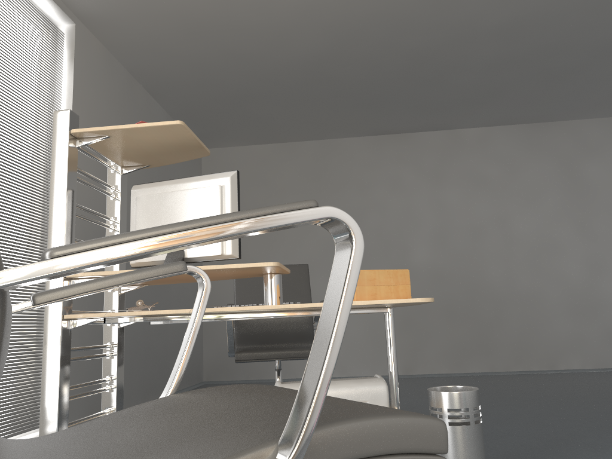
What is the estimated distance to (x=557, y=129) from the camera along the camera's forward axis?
256 inches

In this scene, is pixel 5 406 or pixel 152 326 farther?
pixel 152 326

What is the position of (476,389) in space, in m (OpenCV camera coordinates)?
(0.69, 0.65, 2.14)

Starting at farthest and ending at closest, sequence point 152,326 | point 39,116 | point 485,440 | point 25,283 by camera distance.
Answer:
point 152,326 → point 39,116 → point 485,440 → point 25,283

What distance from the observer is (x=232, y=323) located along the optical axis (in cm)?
289

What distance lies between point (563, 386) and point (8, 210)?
185 inches

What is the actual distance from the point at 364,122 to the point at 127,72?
9.01ft

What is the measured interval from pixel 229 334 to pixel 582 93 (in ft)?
16.0

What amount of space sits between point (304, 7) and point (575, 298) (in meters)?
4.55

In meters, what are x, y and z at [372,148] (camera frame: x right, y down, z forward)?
(0.85, -1.03, 6.73)

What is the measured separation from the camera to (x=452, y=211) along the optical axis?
6482 millimetres

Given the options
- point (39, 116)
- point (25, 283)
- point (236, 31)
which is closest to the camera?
point (25, 283)

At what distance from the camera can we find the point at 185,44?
4.41 meters

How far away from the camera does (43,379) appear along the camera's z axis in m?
1.99

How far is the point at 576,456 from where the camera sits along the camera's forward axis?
2457mm

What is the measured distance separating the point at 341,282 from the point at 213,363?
623 cm

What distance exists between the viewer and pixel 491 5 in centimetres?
404

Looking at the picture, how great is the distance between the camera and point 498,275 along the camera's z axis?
248 inches

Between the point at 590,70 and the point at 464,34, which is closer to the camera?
the point at 464,34

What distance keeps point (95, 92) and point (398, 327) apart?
416 cm

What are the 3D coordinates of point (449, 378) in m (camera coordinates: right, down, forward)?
(1.60, 1.66, 5.90)

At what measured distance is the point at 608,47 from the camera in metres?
4.76
